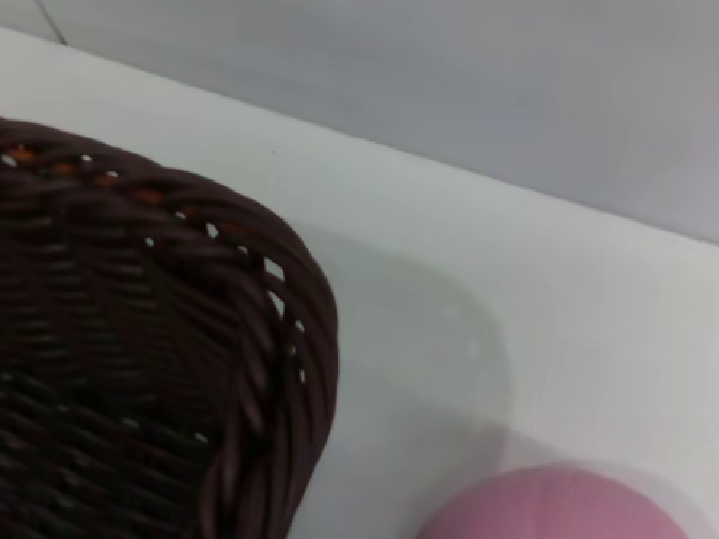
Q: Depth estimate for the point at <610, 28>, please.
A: Looks like 20.5 centimetres.
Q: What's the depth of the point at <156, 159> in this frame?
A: Approximately 30.5 centimetres.
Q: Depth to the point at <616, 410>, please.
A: Its depth is about 23.8 centimetres.
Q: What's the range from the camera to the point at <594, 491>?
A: Depth: 22.2 centimetres.
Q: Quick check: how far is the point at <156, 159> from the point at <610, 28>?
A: Roughly 16.3 centimetres.
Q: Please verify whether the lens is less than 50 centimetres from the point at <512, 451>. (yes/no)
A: yes
